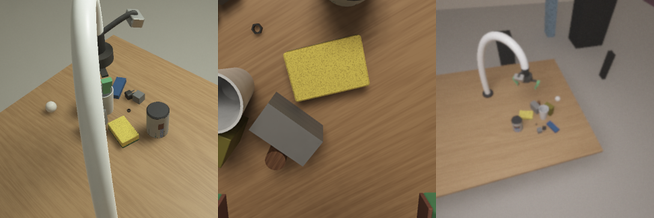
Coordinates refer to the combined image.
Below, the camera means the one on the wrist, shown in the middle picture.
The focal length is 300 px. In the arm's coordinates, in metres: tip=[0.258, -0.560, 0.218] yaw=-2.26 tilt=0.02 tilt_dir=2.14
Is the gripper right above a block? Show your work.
Block: pixel (289, 129)
Spot straight below the gripper: (323, 97)
Offset right in the image: about -0.043 m
Offset up in the image: about -0.025 m
Image right, in the arm's axes = (cos(yaw), sin(yaw)) = (cos(-2.26), sin(-2.26)) = (-0.636, -0.772)
Image up, in the arm's axes = (-sin(yaw), cos(yaw)) = (0.772, -0.636)
Move = offset right * image right + offset up * image up = -0.043 * (-0.636, -0.772) + (-0.025) * (0.772, -0.636) = (0.008, 0.049) m
Target = tip + move = (0.258, -0.560) + (0.008, 0.049) = (0.266, -0.511) m
Distance to move = sqrt(0.008^2 + 0.049^2) = 0.050 m
Lined up (within 0.02 m)? 0.050 >= 0.02, so no
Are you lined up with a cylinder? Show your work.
Cylinder: pixel (275, 159)
Spot straight below the gripper: (323, 97)
Offset right in the image: about -0.063 m
Offset up in the image: about -0.066 m
Image right, in the arm's axes = (cos(yaw), sin(yaw)) = (cos(-2.26), sin(-2.26)) = (-0.636, -0.772)
Image up, in the arm's axes = (-sin(yaw), cos(yaw)) = (0.772, -0.636)
Move = offset right * image right + offset up * image up = -0.063 * (-0.636, -0.772) + (-0.066) * (0.772, -0.636) = (-0.011, 0.091) m
Target = tip + move = (0.258, -0.560) + (-0.011, 0.091) = (0.247, -0.469) m
Distance to move = sqrt((-0.011)^2 + 0.091^2) = 0.092 m
Lined up (within 0.02 m)? 0.092 >= 0.02, so no
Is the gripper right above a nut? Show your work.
Nut: pixel (253, 28)
Spot straight below the gripper: (323, 97)
Offset right in the image: about -0.092 m
Offset up in the image: about 0.096 m
Image right, in the arm's axes = (cos(yaw), sin(yaw)) = (cos(-2.26), sin(-2.26)) = (-0.636, -0.772)
Image up, in the arm's axes = (-sin(yaw), cos(yaw)) = (0.772, -0.636)
Move = offset right * image right + offset up * image up = -0.092 * (-0.636, -0.772) + 0.096 * (0.772, -0.636) = (0.133, 0.010) m
Target = tip + move = (0.258, -0.560) + (0.133, 0.010) = (0.391, -0.550) m
Distance to move = sqrt(0.133^2 + 0.010^2) = 0.133 m
Lined up (within 0.02 m)? 0.133 >= 0.02, so no
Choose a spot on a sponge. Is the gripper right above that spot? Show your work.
Sponge: pixel (327, 68)
Spot straight below the gripper: (323, 97)
Offset right in the image: about 0.004 m
Offset up in the image: about 0.046 m
Image right, in the arm's axes = (cos(yaw), sin(yaw)) = (cos(-2.26), sin(-2.26)) = (-0.636, -0.772)
Image up, in the arm's axes = (-sin(yaw), cos(yaw)) = (0.772, -0.636)
Move = offset right * image right + offset up * image up = 0.004 * (-0.636, -0.772) + 0.046 * (0.772, -0.636) = (0.033, -0.032) m
Target = tip + move = (0.258, -0.560) + (0.033, -0.032) = (0.291, -0.592) m
Distance to move = sqrt(0.033^2 + (-0.032)^2) = 0.046 m
Lined up (within 0.02 m)? 0.046 >= 0.02, so no
